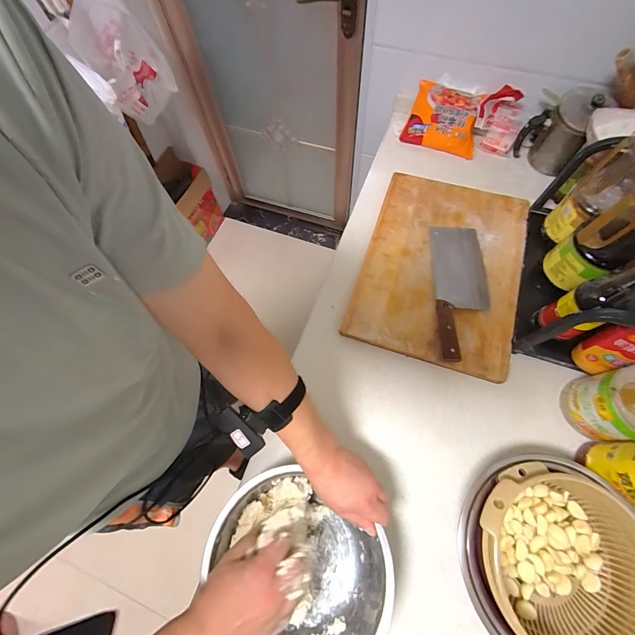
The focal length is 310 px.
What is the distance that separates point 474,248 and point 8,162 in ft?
2.229

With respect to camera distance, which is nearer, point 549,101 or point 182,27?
point 549,101

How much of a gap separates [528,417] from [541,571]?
220mm

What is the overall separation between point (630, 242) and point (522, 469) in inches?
14.87

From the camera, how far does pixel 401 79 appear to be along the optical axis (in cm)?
84.4

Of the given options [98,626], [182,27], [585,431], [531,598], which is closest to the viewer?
[98,626]

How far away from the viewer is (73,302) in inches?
7.84

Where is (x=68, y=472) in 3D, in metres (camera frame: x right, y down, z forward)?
(-0.196, 0.122, 0.244)

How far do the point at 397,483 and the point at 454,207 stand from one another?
1.907ft

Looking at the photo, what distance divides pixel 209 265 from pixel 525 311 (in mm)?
580

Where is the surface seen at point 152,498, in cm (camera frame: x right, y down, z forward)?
(-26.4, 29.0, 49.6)

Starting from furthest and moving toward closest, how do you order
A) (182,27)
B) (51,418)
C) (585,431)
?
(182,27)
(585,431)
(51,418)

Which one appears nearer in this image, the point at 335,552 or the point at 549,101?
the point at 335,552

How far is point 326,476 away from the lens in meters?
0.392

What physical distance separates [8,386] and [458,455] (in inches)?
22.34

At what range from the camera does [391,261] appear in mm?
651

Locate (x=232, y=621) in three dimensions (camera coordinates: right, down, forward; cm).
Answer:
(-8.9, 32.1, 32.7)

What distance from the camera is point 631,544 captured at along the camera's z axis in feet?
1.326

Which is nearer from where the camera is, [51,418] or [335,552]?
[51,418]

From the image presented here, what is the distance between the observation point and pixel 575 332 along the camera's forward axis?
0.507m

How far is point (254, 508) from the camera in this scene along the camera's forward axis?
0.456 meters

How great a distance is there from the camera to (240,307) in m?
0.325

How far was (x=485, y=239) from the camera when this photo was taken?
663 mm
